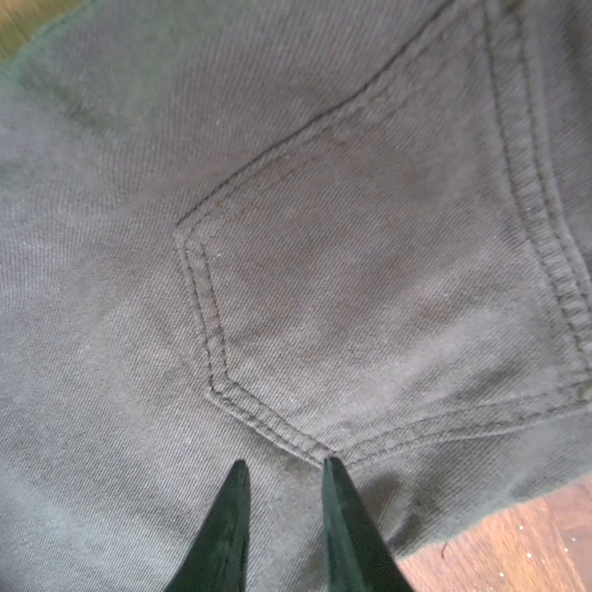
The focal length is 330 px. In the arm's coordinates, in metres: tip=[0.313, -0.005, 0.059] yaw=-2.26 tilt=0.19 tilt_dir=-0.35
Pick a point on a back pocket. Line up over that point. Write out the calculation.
Back pocket: pixel (399, 315)
Where the gripper would land: (304, 400)
Offset right in the picture ≈ 0.034 m
Offset up in the picture ≈ 0.034 m
Picture right, in the arm's axes = (cos(yaw), sin(yaw)) = (cos(-2.26), sin(-2.26)) = (-0.636, -0.772)
Picture up, in the arm's axes = (-sin(yaw), cos(yaw)) = (0.772, -0.636)
Move = offset right × picture right + offset up × picture up = 0.034 × (-0.636, -0.772) + 0.034 × (0.772, -0.636) = (0.005, -0.048) m
Goal = tip + move = (0.313, -0.005) + (0.005, -0.048) = (0.318, -0.053) m
Length of the move = √(0.005² + (-0.048)²) = 0.048 m
Lined up to begin with (within 0.02 m)? 0.048 ≥ 0.02, so no
